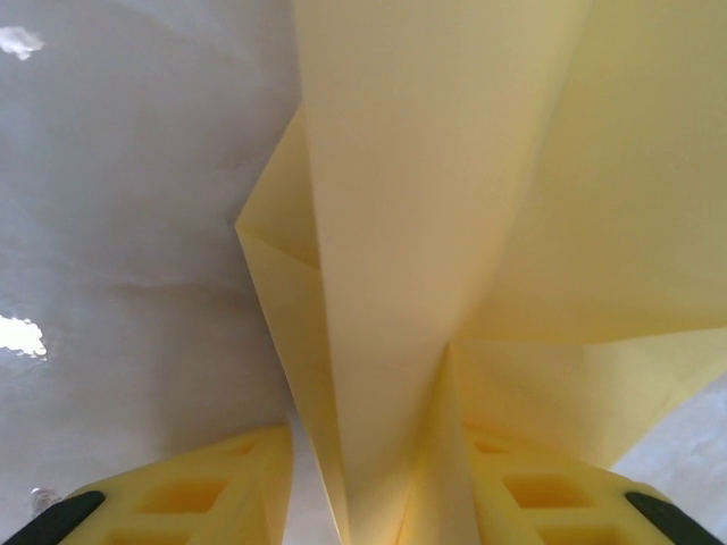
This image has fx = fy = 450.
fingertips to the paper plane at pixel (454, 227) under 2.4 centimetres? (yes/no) No.
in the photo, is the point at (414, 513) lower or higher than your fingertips Lower.
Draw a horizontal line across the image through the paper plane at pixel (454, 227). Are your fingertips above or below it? Below.
